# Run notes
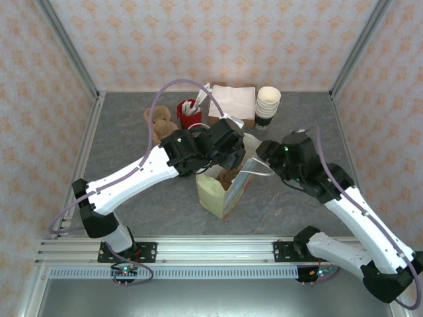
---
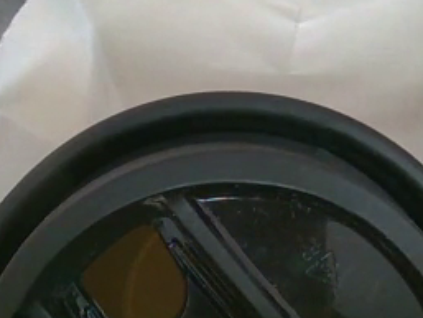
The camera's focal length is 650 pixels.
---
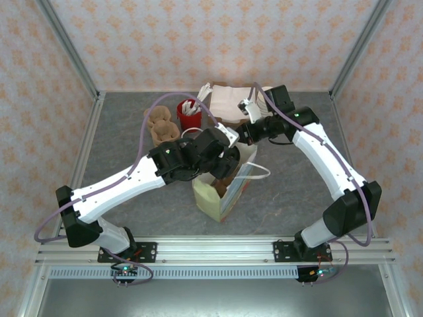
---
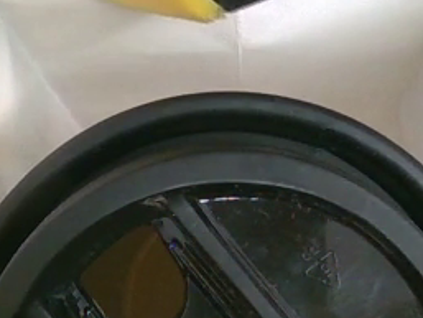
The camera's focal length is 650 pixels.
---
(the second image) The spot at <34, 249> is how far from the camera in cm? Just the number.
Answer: 8.6
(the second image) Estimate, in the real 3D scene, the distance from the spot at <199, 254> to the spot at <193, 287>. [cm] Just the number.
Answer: 0.5
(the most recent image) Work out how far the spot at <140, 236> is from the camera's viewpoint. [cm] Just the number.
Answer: 8.6
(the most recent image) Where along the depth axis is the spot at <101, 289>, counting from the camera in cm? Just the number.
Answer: 8.7
